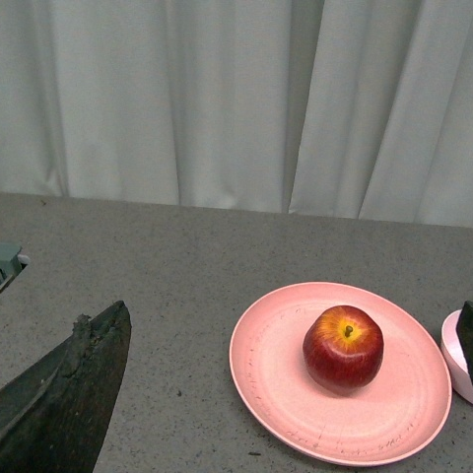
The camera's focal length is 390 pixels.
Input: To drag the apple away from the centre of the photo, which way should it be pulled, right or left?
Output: right
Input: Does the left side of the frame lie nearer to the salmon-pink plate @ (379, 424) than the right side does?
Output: no
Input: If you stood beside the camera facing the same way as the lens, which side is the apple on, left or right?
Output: right
